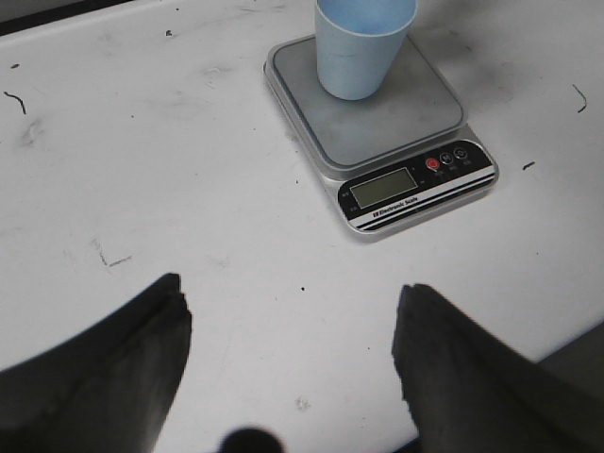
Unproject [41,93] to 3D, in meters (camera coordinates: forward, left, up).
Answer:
(0.431, 0.241, 0.103)

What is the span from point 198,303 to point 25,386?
0.943ft

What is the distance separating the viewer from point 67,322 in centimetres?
33.6

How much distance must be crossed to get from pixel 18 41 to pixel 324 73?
0.312 meters

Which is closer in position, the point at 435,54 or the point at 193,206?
the point at 193,206

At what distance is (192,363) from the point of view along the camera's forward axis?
32.8 centimetres

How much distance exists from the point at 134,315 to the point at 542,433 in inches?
2.87

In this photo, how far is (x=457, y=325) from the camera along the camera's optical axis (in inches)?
3.63

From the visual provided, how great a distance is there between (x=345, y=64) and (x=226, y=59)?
160mm

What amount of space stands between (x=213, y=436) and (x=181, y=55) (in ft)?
1.136

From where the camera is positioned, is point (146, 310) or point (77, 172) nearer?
point (146, 310)

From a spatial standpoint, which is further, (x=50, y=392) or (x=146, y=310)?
(x=146, y=310)

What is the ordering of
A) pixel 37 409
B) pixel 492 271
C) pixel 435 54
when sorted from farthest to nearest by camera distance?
pixel 435 54, pixel 492 271, pixel 37 409

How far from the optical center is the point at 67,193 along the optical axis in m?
0.385

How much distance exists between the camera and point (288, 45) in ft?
1.401

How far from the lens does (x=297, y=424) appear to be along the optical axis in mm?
314

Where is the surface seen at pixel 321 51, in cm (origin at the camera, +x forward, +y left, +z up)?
(36.4, -1.5, 12.1)

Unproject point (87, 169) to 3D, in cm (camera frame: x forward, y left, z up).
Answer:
(39.7, 18.3, 3.1)

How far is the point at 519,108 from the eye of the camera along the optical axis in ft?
1.506

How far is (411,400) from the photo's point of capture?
0.108 m

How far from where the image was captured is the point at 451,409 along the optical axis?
0.090 meters

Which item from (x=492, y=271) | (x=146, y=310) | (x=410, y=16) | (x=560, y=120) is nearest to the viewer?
(x=146, y=310)

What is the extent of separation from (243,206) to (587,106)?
0.357m
